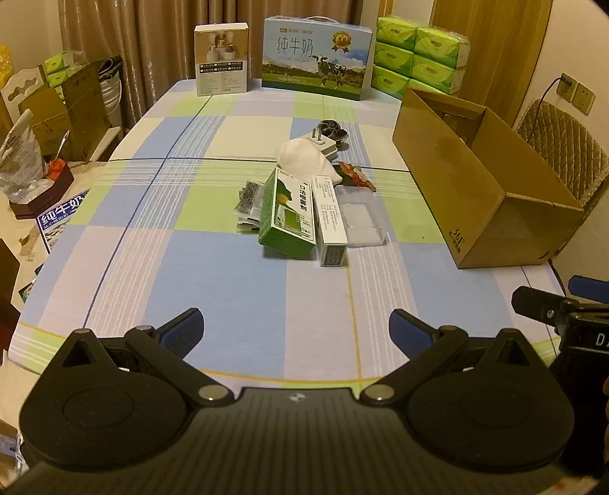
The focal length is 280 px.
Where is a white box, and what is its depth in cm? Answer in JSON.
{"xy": [329, 221], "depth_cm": 31.5}
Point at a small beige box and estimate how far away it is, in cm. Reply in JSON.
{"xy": [222, 59], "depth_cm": 56.8}
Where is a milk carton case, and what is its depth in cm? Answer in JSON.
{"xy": [318, 59], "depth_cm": 60.7}
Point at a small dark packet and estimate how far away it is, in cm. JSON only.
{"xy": [249, 200], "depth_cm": 34.8}
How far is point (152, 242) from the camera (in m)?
0.32
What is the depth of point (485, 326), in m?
0.28
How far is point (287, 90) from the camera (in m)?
0.68
